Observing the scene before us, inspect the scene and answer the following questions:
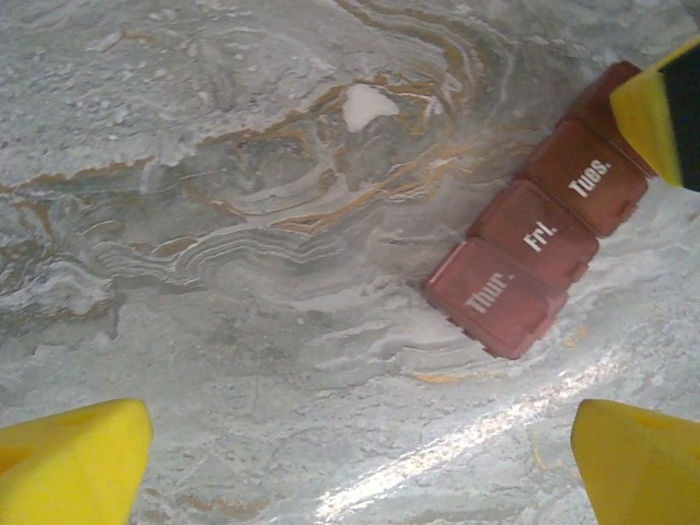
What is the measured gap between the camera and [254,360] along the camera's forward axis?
170mm

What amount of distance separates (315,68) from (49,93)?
0.343 ft

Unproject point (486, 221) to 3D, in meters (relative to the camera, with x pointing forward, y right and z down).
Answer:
(0.153, 0.047, -0.015)

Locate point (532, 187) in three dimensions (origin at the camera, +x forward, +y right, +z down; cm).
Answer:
(15.3, 6.3, -2.7)

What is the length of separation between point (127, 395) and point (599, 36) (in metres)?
0.24

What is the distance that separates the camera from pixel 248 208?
170mm

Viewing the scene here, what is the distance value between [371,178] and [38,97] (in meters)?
0.13

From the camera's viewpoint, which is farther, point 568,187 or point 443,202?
point 443,202

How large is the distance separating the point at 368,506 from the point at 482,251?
4.40 inches

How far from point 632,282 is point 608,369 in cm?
3.7

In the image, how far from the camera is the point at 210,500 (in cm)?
16.8

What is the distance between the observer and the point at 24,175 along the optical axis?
166 millimetres

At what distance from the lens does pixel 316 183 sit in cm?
17.1

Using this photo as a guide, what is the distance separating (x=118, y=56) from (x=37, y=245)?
0.265 ft

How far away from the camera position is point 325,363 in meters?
0.17

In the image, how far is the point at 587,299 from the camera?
0.18 metres

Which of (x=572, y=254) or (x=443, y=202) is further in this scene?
(x=443, y=202)

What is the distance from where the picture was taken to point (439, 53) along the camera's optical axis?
0.17 meters

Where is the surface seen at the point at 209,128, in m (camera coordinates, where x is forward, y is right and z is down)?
(0.169, -0.058, -0.053)

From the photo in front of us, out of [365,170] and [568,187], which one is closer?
[568,187]

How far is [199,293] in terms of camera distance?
6.65 inches
